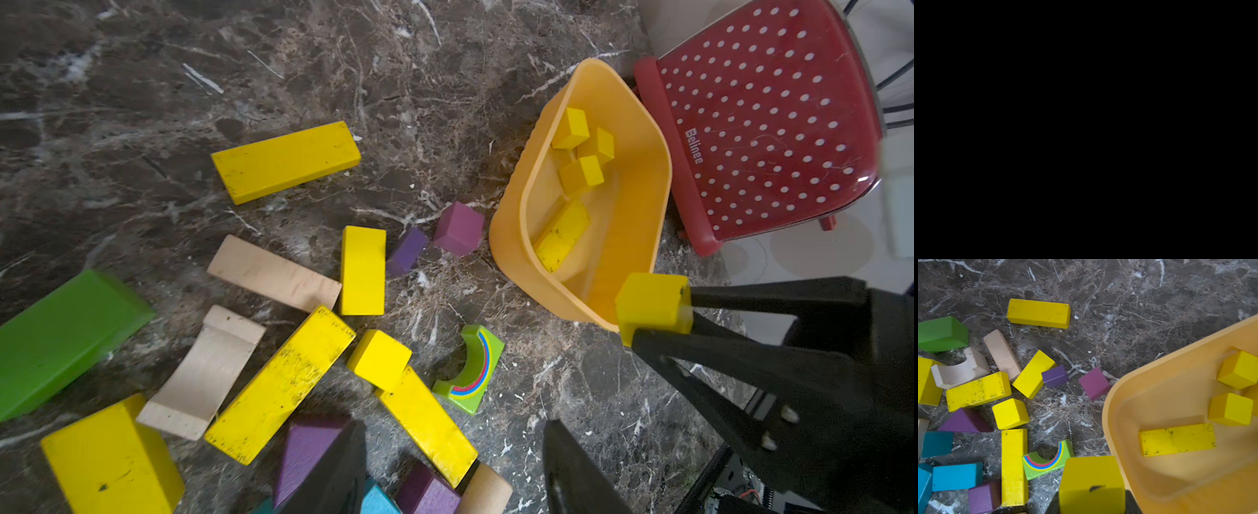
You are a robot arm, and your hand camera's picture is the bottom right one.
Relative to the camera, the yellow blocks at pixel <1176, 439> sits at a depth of 20.8 centimeters.
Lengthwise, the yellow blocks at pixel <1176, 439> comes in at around 9.2 centimeters.
